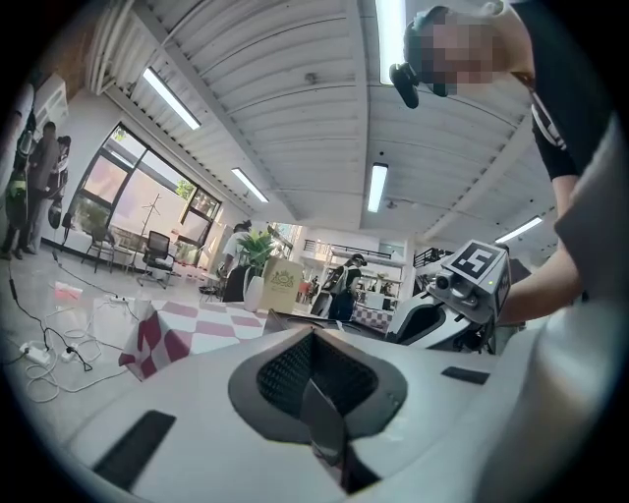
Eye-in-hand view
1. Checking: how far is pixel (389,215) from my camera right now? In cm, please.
338.1 cm
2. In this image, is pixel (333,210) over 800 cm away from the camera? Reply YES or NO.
NO
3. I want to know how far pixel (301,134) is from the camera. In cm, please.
187.4 cm
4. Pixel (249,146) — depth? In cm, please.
221.7 cm
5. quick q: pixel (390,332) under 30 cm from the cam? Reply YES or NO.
YES
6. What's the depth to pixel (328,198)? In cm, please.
342.3 cm
